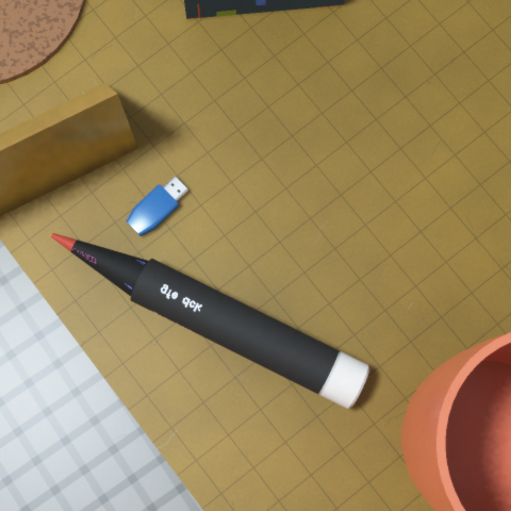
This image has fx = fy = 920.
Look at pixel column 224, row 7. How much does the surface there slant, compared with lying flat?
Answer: about 90 degrees
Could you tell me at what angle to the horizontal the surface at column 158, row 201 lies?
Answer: about 0 degrees
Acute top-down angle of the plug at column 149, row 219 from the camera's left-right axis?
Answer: about 45 degrees
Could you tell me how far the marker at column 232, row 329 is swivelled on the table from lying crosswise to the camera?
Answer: about 26 degrees
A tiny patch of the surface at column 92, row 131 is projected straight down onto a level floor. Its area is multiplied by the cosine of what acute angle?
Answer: about 90 degrees
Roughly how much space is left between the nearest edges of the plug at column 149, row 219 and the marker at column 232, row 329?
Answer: about 9 millimetres
